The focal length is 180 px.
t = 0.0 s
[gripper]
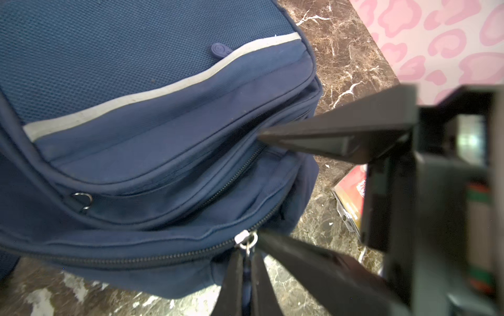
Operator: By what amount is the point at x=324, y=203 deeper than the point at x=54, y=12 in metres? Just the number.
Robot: 0.148
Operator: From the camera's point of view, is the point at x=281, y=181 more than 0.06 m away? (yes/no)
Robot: yes
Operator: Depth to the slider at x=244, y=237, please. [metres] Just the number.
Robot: 0.088
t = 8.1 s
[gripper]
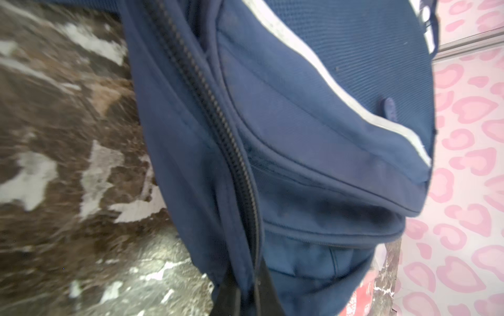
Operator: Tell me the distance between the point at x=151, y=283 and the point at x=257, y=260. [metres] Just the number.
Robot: 0.083
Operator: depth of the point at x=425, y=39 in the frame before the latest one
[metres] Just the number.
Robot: 0.430
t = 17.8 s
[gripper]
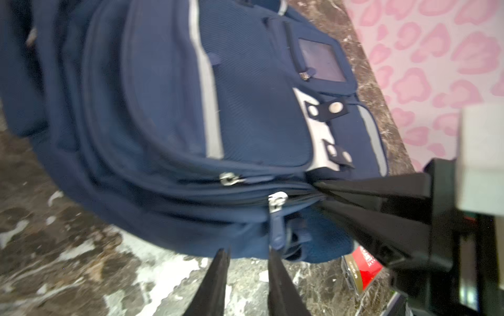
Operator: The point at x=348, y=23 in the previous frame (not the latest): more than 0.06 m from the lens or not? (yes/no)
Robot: yes
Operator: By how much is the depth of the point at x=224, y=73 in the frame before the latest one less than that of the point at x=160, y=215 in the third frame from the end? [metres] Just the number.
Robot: 0.034
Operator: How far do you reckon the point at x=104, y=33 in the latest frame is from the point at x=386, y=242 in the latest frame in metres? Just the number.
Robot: 0.240
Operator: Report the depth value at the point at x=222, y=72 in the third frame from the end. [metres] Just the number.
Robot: 0.132
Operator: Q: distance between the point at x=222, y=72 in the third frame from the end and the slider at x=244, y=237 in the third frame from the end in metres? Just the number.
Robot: 0.108
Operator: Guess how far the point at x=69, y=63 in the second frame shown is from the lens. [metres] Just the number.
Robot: 0.085
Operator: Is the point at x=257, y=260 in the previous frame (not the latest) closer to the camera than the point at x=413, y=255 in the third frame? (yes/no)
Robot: yes
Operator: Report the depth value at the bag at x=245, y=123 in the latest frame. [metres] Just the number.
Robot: 0.141
